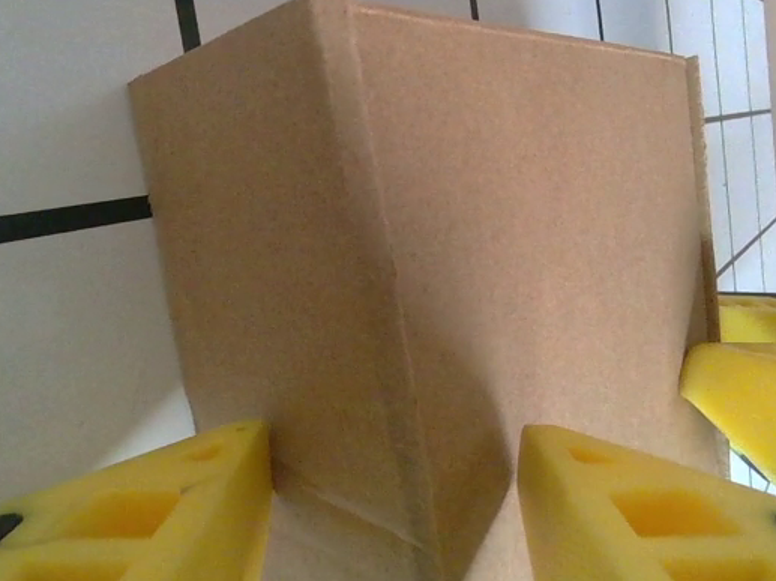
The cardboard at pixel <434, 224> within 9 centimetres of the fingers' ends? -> yes
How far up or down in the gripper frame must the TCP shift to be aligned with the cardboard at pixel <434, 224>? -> 3.7 centimetres up
